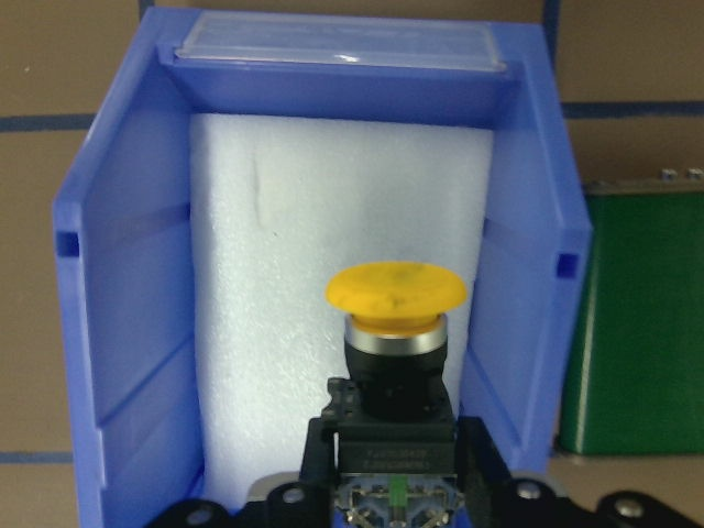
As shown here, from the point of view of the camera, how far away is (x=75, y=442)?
0.707ft

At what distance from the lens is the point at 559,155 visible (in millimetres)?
210

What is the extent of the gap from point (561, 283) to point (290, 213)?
0.522 feet

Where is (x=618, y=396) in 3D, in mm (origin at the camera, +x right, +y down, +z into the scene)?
(144, 71, 278)

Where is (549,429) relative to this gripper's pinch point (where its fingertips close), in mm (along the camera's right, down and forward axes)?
(68, 10, 50)

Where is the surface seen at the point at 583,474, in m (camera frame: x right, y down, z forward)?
(0.166, 0.152, 0.371)

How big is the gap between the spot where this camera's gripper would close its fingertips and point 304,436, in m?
0.18

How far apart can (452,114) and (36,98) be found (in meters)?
0.26

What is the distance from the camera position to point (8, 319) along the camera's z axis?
34.8 cm

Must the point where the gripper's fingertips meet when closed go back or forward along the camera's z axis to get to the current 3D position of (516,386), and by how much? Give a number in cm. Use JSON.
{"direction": "forward", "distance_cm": 6.5}

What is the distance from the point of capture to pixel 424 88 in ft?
0.84

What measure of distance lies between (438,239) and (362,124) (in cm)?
7.9

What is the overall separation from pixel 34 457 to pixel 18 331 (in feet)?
0.32

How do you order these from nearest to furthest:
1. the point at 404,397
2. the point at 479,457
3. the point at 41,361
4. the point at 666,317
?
the point at 479,457 < the point at 404,397 < the point at 666,317 < the point at 41,361

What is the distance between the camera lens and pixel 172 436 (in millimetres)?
298

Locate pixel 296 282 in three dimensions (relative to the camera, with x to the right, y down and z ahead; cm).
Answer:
(-3.5, 1.0, 30.6)

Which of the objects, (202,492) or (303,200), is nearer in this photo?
(303,200)

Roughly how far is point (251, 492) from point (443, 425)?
5.6 cm

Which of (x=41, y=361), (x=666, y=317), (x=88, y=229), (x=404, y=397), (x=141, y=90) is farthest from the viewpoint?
(x=41, y=361)

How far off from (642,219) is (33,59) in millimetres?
363

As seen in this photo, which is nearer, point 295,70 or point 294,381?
point 295,70

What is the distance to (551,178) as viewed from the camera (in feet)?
0.67

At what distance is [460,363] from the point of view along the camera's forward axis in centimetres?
31.5

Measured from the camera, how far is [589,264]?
26.7cm

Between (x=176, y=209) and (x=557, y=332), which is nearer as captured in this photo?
(x=557, y=332)

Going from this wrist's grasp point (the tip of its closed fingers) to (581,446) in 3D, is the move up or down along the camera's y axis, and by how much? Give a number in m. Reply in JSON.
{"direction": "down", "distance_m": 0.044}

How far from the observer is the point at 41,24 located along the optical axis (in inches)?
12.12
